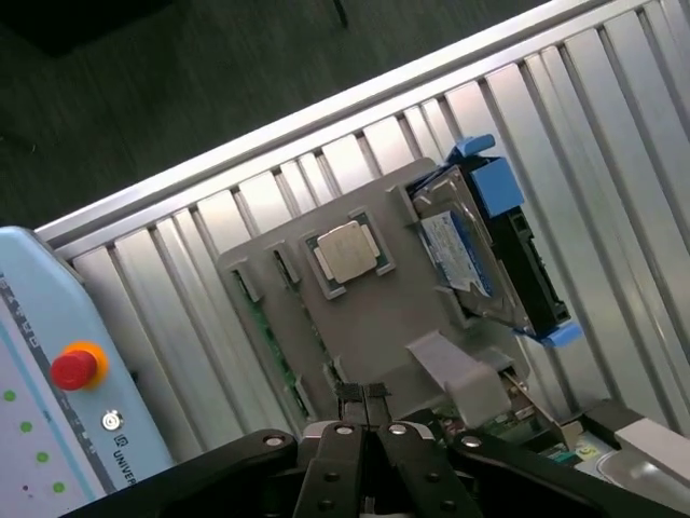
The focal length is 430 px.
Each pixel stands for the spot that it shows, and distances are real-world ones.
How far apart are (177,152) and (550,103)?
3.488ft

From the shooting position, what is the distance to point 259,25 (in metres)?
1.206

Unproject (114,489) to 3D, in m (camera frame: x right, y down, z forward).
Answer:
(-0.188, 0.185, 0.344)

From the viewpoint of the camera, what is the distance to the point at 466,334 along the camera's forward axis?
375 mm

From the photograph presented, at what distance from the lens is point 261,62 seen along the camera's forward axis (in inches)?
47.52

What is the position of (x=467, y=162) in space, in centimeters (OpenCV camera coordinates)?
(6.5, -5.3, 22.2)

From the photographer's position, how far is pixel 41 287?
32.8cm

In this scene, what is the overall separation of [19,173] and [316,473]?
1.455 meters

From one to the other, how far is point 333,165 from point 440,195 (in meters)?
0.138

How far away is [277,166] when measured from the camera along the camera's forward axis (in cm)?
37.4

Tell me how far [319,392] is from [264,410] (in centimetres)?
5.4

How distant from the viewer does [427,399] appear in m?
0.373

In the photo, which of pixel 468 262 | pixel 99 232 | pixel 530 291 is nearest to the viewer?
pixel 530 291

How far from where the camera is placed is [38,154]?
3.883 feet

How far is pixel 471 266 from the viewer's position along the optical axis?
0.880ft

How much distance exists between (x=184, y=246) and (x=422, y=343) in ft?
0.734

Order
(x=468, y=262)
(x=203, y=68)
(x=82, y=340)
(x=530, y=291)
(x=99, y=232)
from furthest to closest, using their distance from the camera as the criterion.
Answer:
(x=203, y=68) > (x=99, y=232) > (x=82, y=340) > (x=468, y=262) > (x=530, y=291)

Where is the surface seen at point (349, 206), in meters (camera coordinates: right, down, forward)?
(0.005, -0.050, 0.368)

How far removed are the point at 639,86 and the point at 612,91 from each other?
0.026 m

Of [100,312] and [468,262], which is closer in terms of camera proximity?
[468,262]

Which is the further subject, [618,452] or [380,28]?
[380,28]

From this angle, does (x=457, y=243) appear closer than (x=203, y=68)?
Yes

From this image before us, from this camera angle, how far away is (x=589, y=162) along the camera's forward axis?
15.10 inches
